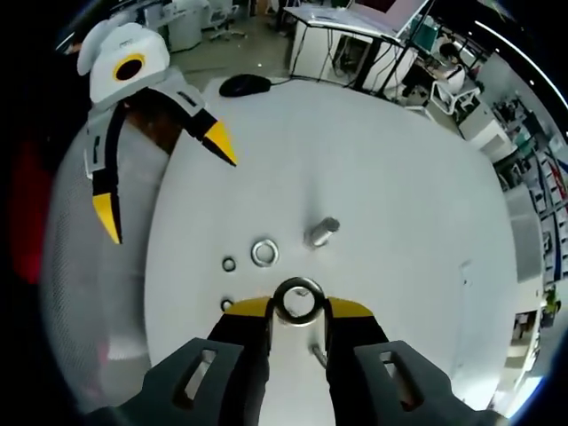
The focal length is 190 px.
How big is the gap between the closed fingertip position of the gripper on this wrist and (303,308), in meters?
0.104

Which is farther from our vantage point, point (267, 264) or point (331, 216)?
point (331, 216)

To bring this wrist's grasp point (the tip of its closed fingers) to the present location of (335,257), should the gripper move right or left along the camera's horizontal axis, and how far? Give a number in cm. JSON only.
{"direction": "right", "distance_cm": 5.4}

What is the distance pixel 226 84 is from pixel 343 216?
1.109 ft

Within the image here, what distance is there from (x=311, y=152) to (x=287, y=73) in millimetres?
1928

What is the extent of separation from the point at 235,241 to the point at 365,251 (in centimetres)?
17.7

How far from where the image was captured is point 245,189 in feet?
0.839

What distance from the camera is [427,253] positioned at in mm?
264

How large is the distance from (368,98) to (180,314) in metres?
0.585

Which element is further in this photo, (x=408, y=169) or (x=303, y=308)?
(x=408, y=169)

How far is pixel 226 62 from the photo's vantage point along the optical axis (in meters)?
1.588

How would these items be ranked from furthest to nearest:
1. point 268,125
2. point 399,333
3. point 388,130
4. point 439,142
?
point 439,142, point 388,130, point 268,125, point 399,333

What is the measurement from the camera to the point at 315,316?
12.4 cm

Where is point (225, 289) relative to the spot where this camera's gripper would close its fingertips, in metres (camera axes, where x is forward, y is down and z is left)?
(0.084, 0.028, 0.085)

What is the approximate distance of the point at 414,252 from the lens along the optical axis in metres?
0.261

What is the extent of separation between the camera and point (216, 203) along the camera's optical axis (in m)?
0.243

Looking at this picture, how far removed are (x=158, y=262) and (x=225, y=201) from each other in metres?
0.131

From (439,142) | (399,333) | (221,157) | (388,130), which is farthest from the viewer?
(439,142)

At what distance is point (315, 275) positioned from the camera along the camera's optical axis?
230 mm

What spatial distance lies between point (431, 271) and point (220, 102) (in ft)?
1.679

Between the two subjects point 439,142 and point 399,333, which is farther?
point 439,142

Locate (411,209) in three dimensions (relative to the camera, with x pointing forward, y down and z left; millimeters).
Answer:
(287, -12, -212)

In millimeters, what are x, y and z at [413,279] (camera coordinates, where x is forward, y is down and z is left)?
(245, 100, -195)

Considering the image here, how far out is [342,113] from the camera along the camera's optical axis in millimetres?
342

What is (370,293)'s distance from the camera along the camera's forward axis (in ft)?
0.756

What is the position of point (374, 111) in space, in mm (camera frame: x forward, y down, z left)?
(366, -250, -195)

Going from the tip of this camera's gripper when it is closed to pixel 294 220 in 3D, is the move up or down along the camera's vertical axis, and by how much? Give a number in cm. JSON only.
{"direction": "up", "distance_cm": 5.7}
